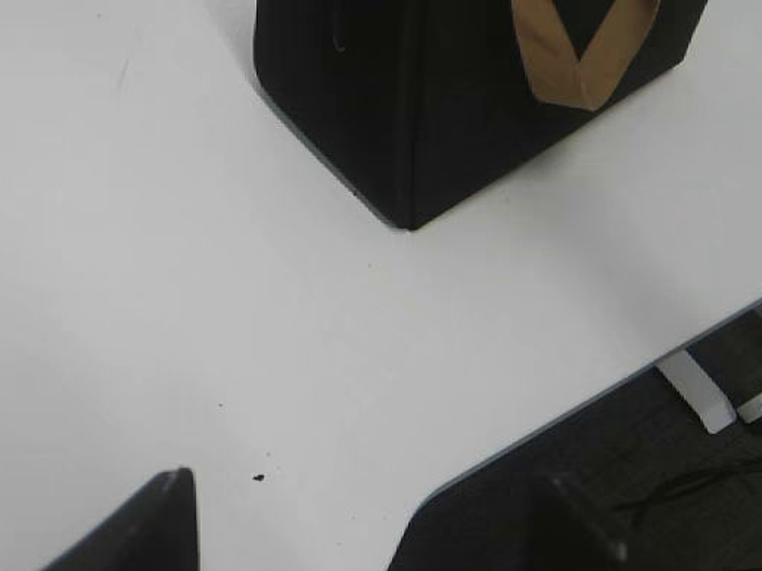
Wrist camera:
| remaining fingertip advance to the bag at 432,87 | 25.8 cm |
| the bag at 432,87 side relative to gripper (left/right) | right |
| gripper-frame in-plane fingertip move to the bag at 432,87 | right by 3.7 cm / up by 5.6 cm |
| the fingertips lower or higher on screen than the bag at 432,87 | lower |
